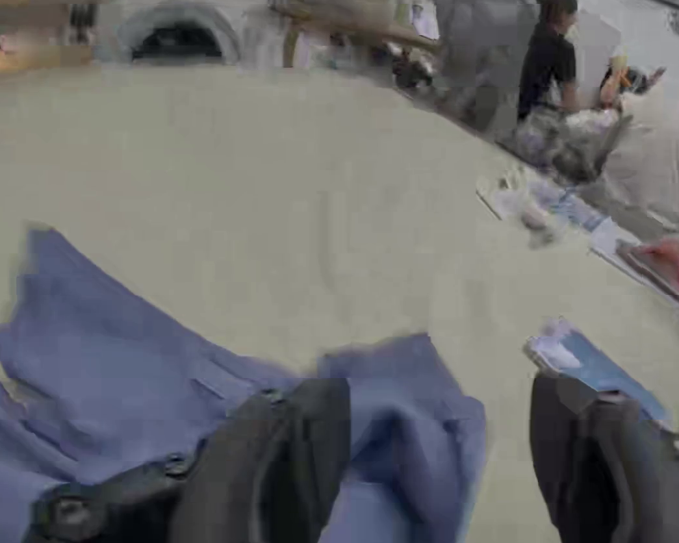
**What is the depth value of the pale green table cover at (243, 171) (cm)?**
Roughly 45.3 centimeters

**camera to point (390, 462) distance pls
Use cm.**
Roughly 20.0 centimeters

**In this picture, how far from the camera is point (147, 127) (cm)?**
Roughly 49.4 centimeters

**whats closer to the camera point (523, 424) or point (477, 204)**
Point (523, 424)

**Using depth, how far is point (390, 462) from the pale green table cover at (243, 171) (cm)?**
Roughly 37.5 centimeters

